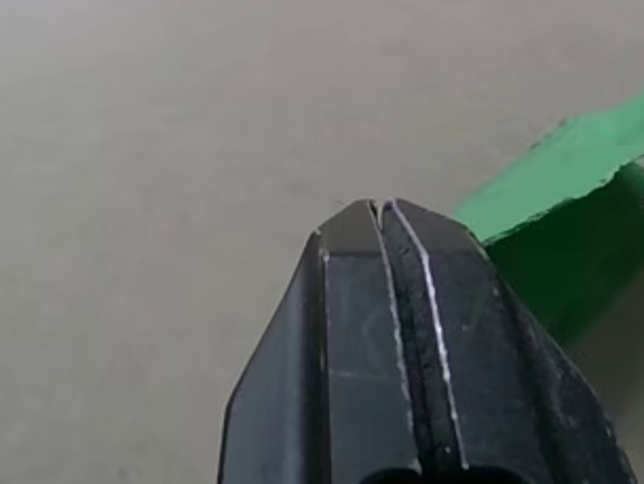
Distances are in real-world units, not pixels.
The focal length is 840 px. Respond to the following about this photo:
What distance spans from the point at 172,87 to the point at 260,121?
0.03m

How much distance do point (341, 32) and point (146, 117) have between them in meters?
0.08

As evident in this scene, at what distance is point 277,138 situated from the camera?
231 millimetres

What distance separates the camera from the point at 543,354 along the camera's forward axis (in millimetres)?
71

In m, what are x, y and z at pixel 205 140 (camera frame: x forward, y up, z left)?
(0.225, 0.028, 0.031)

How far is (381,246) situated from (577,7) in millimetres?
266

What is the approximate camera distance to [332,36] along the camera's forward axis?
0.27 meters

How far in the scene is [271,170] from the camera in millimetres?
223

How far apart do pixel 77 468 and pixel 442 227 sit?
10.6cm

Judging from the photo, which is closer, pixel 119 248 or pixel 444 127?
pixel 119 248

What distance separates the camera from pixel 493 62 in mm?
276

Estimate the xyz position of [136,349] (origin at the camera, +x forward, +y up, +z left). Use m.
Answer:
(0.179, -0.023, 0.039)

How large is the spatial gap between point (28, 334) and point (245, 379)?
116 mm

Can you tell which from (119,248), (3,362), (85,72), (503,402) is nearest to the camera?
(503,402)

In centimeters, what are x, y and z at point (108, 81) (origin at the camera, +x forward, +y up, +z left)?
(23.3, 4.6, 6.0)

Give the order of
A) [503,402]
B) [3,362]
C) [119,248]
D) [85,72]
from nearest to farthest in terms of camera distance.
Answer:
[503,402] < [3,362] < [119,248] < [85,72]

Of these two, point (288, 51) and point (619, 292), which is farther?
point (288, 51)

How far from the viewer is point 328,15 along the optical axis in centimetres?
27.5

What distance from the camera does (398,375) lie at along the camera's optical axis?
0.213ft

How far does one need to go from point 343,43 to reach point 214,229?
0.09m

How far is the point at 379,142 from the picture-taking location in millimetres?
238

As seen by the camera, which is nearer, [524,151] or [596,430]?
[596,430]

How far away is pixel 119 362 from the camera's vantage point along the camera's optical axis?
177mm
